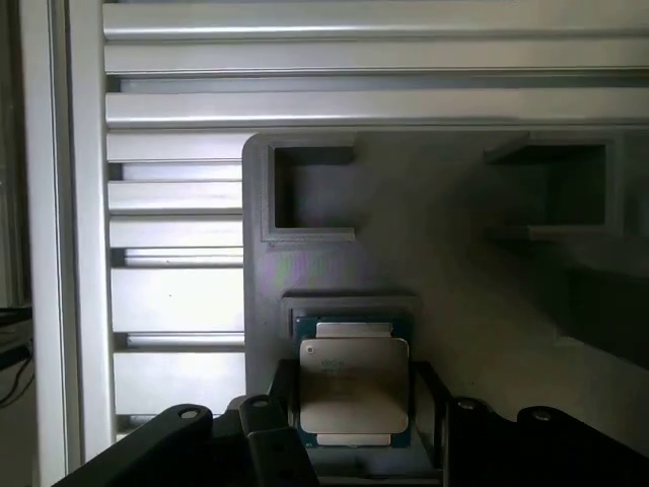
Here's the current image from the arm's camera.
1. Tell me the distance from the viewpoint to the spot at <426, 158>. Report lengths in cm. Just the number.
17.3
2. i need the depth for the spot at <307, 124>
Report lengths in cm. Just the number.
17.8
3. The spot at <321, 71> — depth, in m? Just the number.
0.178
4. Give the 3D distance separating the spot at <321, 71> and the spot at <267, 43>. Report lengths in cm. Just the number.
2.8
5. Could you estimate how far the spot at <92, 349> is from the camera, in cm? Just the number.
18.4
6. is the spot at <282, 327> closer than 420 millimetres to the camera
yes
